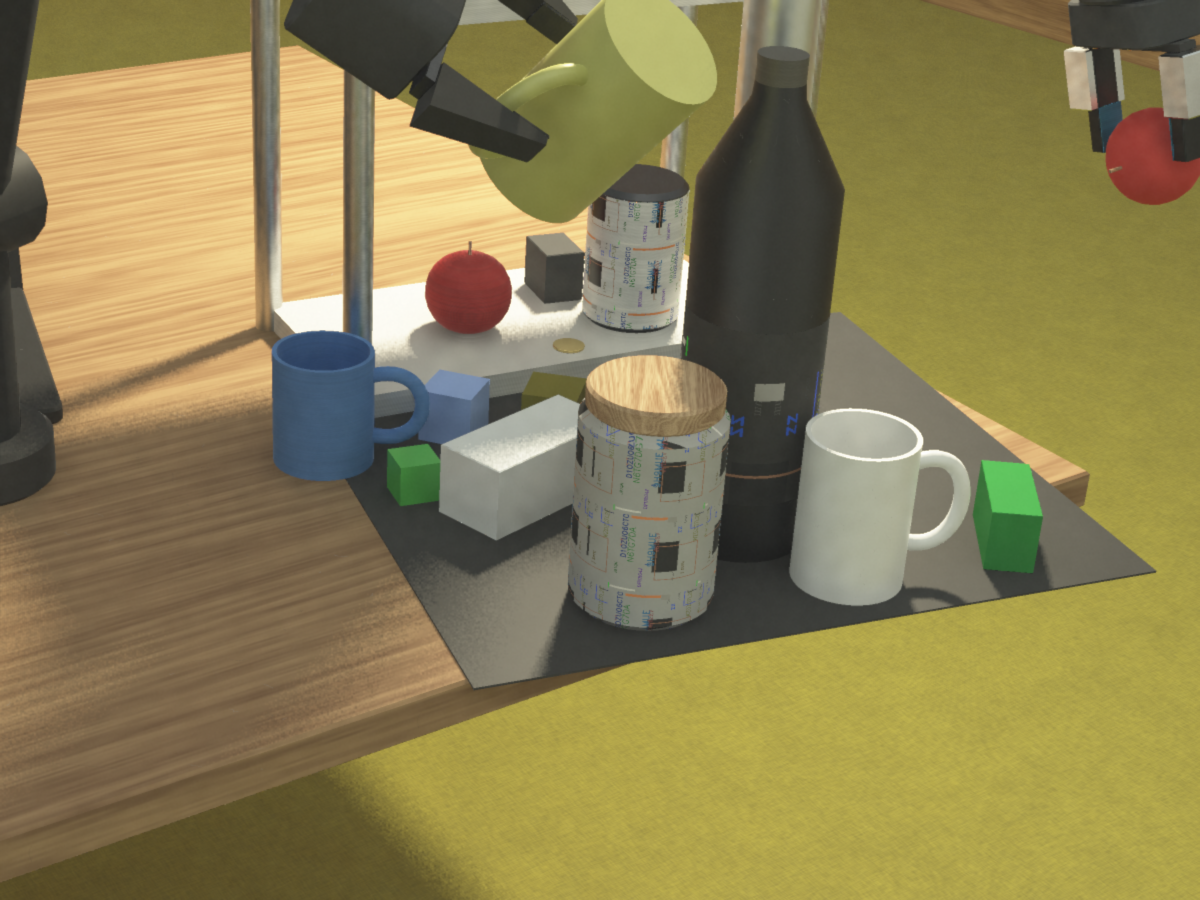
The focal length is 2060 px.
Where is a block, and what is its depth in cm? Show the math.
Location: (511, 469)
Edges: (494, 422), (536, 520)
Size in the image = √((536 - 494)² + (520 - 422)²) = 107 px
Actual size ≈ 6.9 cm
Depth = focal length · actual size / size in the image = 2060 · 6.9 / 107 = 132.8 cm
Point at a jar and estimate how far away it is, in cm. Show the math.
Location: (648, 492)
Edges: (639, 630), (658, 356)
Size in the image = √((658 - 639)² + (630 - 356)²) = 275 px
Actual size ≈ 15.9 cm
Depth = focal length · actual size / size in the image = 2060 · 15.9 / 275 = 119.1 cm
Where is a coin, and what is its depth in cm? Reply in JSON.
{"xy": [568, 345], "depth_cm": 150.8}
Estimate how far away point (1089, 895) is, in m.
2.07
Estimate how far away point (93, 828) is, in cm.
103.1
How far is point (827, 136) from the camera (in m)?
4.22
